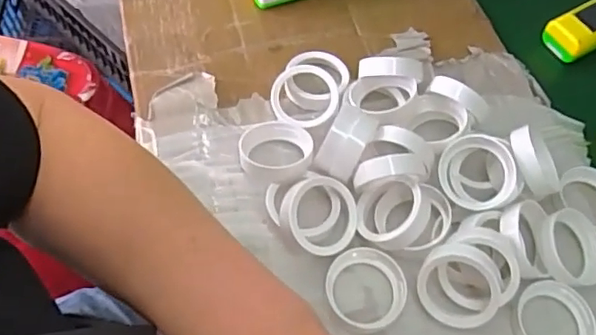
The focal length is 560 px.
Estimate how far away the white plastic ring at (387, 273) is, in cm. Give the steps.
Edge pixels: (365, 247), (365, 332)
Real size ≈ 5.6 cm
Size in the image = 332 − 247 = 85 px
Distance from the camera = focal length × real size / size in the image = 560 × 5.6 / 85 = 36.9 cm
